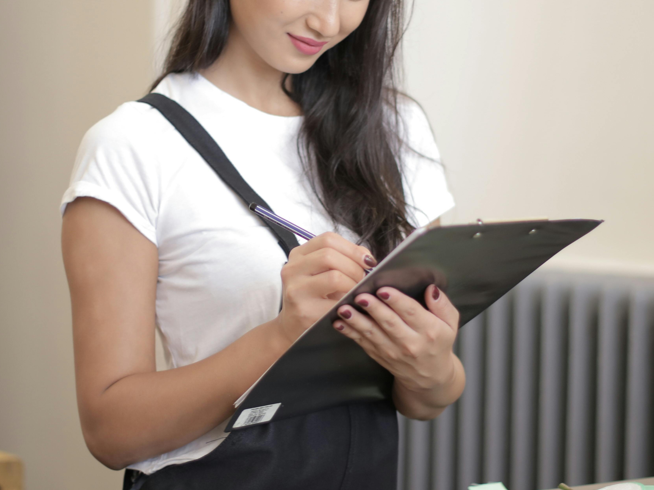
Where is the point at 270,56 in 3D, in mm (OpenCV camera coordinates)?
(-60, -197, 1348)

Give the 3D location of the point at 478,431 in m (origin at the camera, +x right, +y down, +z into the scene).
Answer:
(0.30, 0.37, 2.55)

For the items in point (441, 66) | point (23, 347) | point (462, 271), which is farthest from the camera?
point (23, 347)

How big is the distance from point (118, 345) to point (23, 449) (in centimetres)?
238

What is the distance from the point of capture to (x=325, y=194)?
1.41 meters

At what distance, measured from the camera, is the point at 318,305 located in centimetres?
112

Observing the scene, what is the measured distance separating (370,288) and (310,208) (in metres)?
0.38

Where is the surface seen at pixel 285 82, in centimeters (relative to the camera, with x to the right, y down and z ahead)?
(-5, -19, 148)

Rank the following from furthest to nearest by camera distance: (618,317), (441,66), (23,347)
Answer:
(23,347) → (441,66) → (618,317)

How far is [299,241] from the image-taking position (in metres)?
1.33

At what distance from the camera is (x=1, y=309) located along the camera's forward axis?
3587 mm

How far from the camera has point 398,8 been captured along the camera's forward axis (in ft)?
4.98

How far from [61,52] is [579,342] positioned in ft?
5.38

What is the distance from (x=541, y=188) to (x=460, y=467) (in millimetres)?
588

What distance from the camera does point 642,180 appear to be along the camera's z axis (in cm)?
246

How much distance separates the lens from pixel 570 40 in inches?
102

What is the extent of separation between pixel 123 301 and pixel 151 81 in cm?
124

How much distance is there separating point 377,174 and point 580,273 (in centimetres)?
113

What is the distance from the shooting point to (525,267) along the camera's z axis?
47.7 inches

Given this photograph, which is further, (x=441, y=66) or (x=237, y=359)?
(x=441, y=66)

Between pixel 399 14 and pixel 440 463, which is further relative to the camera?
pixel 440 463

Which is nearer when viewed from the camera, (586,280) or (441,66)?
(586,280)

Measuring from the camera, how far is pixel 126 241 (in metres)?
1.25
